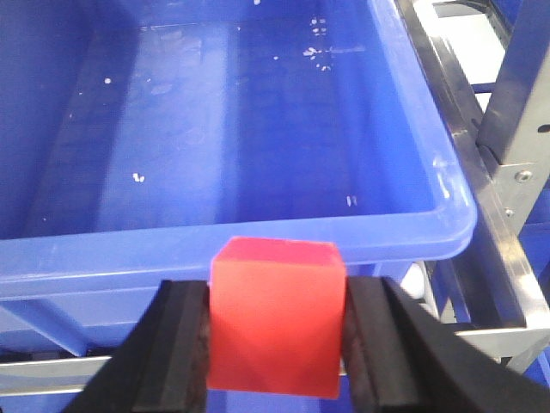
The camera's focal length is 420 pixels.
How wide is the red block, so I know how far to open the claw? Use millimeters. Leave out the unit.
32
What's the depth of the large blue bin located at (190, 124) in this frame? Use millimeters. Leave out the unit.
477
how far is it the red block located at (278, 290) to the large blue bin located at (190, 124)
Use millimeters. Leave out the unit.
401
